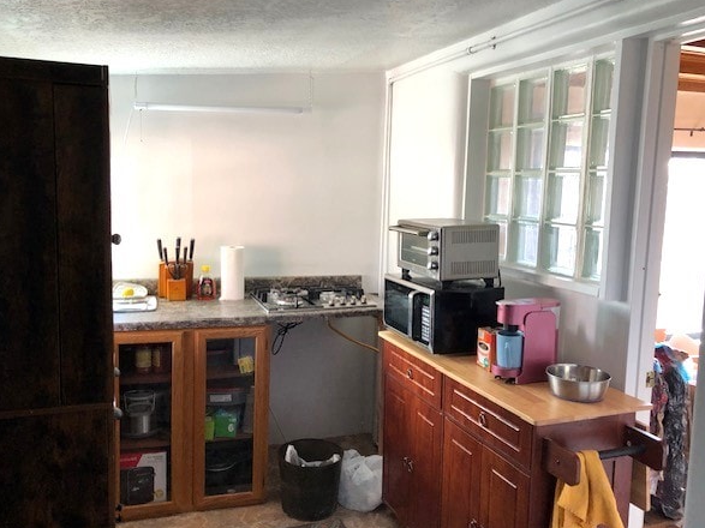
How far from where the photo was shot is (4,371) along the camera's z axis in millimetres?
1768

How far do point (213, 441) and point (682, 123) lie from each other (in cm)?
320

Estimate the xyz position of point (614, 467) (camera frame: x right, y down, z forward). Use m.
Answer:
(0.86, 0.67, 2.19)

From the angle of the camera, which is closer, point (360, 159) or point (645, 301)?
point (645, 301)

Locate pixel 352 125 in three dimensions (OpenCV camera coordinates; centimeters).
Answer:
(0, -84, 403)

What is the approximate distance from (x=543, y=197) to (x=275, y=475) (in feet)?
6.97

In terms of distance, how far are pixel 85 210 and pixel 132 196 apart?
6.54ft

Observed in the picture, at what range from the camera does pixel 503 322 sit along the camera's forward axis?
96.5 inches

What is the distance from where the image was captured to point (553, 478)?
6.99ft

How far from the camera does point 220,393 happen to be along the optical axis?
3322 mm

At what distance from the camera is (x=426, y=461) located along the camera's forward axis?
9.11ft

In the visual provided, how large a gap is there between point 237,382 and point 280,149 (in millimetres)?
1413

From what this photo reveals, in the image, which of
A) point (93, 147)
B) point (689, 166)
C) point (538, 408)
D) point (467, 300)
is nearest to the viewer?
point (93, 147)

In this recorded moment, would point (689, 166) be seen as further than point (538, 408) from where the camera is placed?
Yes

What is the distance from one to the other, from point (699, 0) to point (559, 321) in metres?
1.22

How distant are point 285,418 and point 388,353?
4.04 feet

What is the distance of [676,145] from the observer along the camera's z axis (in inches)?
155

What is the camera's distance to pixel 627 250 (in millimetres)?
2336

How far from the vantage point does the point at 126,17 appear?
2389 mm

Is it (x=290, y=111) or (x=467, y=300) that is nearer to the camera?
(x=467, y=300)

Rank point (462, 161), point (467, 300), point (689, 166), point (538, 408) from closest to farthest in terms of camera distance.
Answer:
point (538, 408)
point (467, 300)
point (462, 161)
point (689, 166)

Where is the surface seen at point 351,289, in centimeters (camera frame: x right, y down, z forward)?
(-1, 15, 391)

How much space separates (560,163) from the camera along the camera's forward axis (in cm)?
271
